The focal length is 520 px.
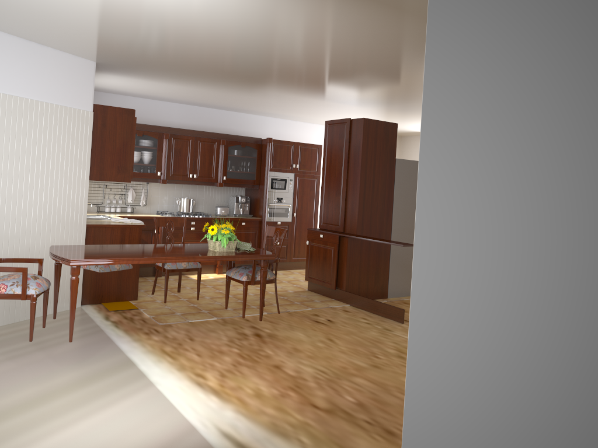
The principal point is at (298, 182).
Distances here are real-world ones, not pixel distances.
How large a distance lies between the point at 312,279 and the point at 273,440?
12.5ft

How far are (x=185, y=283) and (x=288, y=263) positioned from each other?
6.54 feet

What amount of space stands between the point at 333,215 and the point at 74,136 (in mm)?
3110

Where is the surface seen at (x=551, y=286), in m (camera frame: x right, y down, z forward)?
(0.96, 0.39, 1.96)

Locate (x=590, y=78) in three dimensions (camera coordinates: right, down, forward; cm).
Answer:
(117, -42, 208)

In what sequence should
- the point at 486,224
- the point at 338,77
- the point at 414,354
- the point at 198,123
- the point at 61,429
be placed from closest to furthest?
the point at 414,354 → the point at 486,224 → the point at 61,429 → the point at 338,77 → the point at 198,123

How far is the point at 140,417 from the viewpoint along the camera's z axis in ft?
9.36

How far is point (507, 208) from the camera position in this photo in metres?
1.79

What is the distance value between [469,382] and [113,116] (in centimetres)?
461

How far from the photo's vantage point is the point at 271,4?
10.5 ft

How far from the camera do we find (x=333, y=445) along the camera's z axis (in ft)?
8.77

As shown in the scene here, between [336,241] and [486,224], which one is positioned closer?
[486,224]

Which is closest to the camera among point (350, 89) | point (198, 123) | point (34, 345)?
point (34, 345)

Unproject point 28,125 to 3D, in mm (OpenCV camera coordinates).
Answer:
(-2358, -502, 4497)

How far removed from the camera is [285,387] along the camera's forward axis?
11.2 ft

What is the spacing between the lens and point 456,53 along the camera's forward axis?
162 cm

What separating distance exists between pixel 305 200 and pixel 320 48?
431 centimetres

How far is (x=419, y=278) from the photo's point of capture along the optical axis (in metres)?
1.55

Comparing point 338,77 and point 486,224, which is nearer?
point 486,224

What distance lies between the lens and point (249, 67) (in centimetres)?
498

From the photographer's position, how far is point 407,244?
527 centimetres

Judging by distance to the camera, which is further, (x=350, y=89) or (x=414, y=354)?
(x=350, y=89)

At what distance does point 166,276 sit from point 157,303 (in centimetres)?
94
